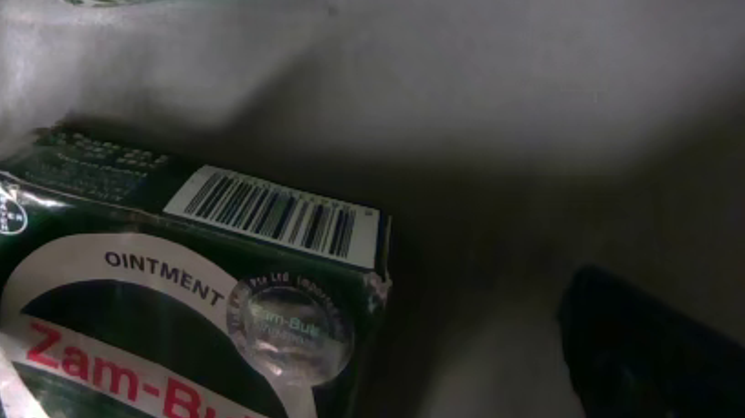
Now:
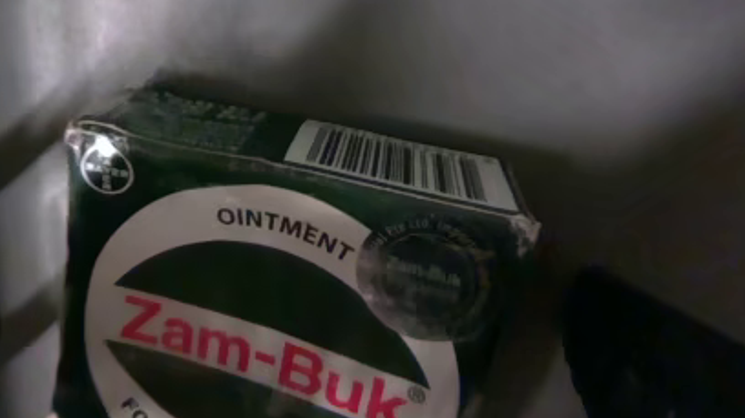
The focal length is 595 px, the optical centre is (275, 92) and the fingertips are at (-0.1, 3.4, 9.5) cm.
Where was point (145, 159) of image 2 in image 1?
[36, 205]
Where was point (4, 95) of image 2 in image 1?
out of view
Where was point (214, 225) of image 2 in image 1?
[103, 266]
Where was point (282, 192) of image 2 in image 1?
[159, 241]
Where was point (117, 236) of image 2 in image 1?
[19, 270]
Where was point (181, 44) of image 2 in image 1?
[92, 87]
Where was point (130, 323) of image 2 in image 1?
[34, 348]
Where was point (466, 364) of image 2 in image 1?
[323, 407]
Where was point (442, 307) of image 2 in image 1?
[302, 354]
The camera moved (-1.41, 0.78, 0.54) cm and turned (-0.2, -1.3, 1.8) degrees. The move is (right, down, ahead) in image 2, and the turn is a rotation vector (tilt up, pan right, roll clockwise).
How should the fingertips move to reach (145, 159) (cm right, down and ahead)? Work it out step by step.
Match in image 1: (36, 205)
Lens distortion: small
Without the rotation = (36, 205) rotated by (0.2, 1.3, -1.8) degrees = (55, 209)
Disparity in x = 55 − 145 = -90 px
Pixels from centre = 55 − 275 = -220 px
Depth = (focal length × move right − pixels from centre × move ahead) / disparity = (595 × (-1.41) − (-220) × 0.54) / (-90) = (-838.95 − (-118.8)) / (-90) = -720.15 / (-90) = 8.0 cm
Right of the camera = (x − centre x) × depth / focal length = (145 − 275) × 8.0 / 595 = -1.7 cm
Down from the camera = (y − centre y) × depth / focal length = (159 − 92) × 8.0 / 595 = 0.9 cm
From the fingertips = (right, down, depth) − fingertips = (-1.7, 0.9, 8.0) − (-0.1, 3.4, 9.5) = (-1.6, -2.5, -1.5) cm
Between the fingers? no
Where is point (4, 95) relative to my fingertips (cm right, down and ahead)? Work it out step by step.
Match in image 1: out of view, so can't triangulate
Estimated depth ≈ 10.6 cm
Right of the camera = (x − centre x) × depth / focal length = (4 − 275) × 10.6 / 595 = -4.8 cm
Down from the camera = (y − centre y) × depth / focal length = (95 − 92) × 10.6 / 595 = 0.1 cm
From the fingertips = (right, down, depth) − fingertips = (-4.8, 0.1, 10.6) − (-0.1, 3.4, 9.5) = (-4.7, -3.3, 1.1) cm
Between the fingers? no
